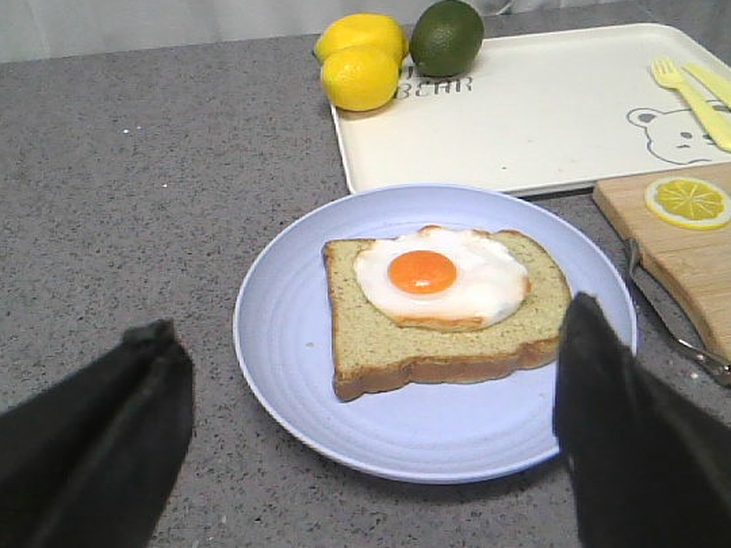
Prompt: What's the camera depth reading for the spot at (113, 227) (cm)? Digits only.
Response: 49.7

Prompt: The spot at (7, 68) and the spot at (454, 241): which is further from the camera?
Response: spot at (7, 68)

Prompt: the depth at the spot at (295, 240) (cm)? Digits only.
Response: 43.3

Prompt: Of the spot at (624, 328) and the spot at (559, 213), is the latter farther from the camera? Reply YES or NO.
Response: YES

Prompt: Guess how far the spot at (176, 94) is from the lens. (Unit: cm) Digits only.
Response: 65.2

